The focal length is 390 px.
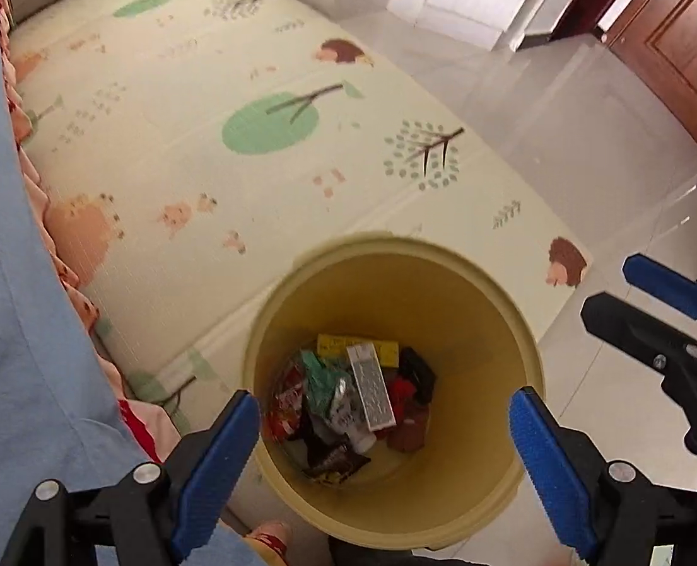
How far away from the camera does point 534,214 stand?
78.9 cm

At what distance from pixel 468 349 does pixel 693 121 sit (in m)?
2.133

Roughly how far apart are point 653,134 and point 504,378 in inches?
61.92

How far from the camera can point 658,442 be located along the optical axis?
2.095 ft

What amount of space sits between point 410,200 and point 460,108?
0.368m

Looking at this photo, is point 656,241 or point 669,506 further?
point 656,241

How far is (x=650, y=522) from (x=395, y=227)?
0.668 meters

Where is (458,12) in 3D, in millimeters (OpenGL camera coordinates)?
(315, 841, -953)

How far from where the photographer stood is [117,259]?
566mm

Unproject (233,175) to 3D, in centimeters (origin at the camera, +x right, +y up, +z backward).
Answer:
(-21.3, 19.6, -67.2)

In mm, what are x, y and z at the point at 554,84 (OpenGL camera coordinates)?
(704, 709, -1095)

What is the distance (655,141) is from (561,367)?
1258mm

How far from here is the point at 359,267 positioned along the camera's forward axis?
0.386m

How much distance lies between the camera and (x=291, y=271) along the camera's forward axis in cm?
33.4

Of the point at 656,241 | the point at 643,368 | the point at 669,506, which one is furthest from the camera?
the point at 656,241

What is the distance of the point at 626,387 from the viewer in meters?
0.678

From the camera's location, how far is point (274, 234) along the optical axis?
644 millimetres

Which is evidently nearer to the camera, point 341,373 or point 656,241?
point 341,373

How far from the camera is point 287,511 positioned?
19.03 inches

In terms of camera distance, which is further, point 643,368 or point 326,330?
point 643,368

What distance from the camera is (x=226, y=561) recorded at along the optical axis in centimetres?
19.6

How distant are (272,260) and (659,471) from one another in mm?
970

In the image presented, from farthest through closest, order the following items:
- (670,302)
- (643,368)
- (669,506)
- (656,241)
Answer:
(656,241) > (643,368) > (670,302) > (669,506)
